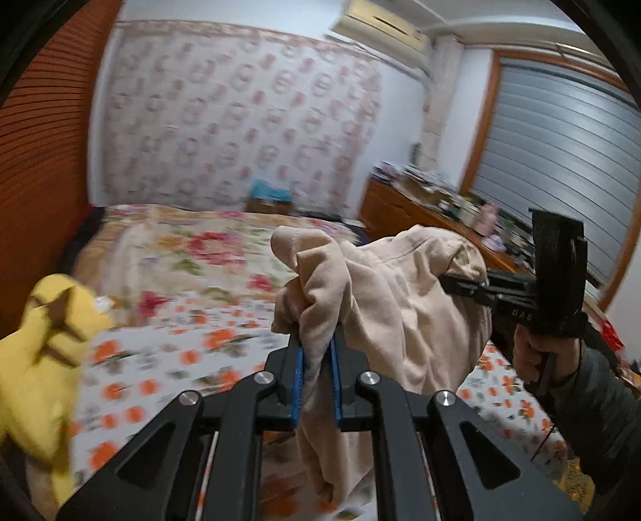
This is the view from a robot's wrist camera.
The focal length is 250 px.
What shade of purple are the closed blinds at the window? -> The blinds are not purple but grey.
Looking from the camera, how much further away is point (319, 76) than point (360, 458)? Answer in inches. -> 55.8
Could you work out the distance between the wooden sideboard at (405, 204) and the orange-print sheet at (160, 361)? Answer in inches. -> 74.3
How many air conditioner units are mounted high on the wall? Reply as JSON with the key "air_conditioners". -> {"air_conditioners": 1}
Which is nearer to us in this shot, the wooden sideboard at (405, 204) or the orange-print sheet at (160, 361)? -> orange-print sheet
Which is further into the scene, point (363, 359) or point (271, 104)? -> point (271, 104)
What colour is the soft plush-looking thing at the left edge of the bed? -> Yellow
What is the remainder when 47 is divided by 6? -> The remainder is 5.
